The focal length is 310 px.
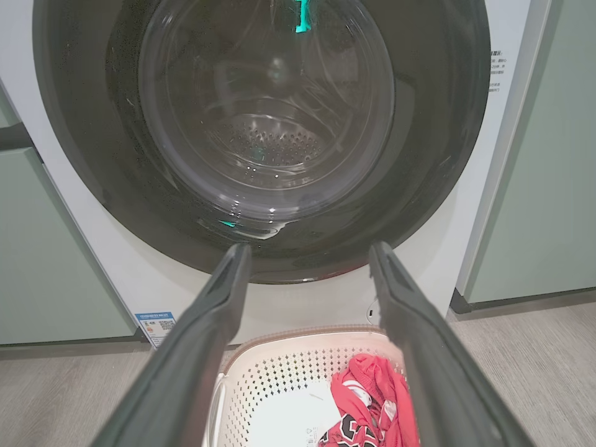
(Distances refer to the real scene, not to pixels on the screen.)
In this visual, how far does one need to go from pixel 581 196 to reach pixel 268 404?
64.1cm

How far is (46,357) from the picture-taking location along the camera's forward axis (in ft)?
2.415

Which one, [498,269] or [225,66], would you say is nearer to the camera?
[225,66]

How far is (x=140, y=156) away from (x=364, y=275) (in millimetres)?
388

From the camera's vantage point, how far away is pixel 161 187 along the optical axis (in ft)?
1.368

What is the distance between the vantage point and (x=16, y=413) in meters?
0.629

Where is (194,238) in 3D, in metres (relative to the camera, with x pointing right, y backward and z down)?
(-0.146, -0.441, 0.020)

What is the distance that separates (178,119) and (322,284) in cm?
34.6

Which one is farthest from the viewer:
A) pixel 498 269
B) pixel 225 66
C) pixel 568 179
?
pixel 498 269

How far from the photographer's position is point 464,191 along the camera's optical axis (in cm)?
43.8

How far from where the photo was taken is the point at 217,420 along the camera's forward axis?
0.411 meters

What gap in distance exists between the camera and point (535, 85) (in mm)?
357

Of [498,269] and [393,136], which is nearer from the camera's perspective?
[393,136]

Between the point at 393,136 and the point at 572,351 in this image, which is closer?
the point at 393,136

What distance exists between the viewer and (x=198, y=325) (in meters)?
0.076

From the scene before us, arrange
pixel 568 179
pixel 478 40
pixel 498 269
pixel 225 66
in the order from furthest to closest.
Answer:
1. pixel 498 269
2. pixel 568 179
3. pixel 225 66
4. pixel 478 40

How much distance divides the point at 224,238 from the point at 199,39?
25.1 centimetres

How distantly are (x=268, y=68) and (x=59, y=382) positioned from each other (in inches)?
30.68

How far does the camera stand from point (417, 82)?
0.322 metres

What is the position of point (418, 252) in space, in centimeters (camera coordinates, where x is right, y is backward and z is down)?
(20.3, -50.7, 5.0)

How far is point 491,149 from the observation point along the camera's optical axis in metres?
0.401

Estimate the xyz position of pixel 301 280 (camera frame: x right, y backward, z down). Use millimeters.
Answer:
(5, -477, 88)

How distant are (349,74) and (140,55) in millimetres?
240
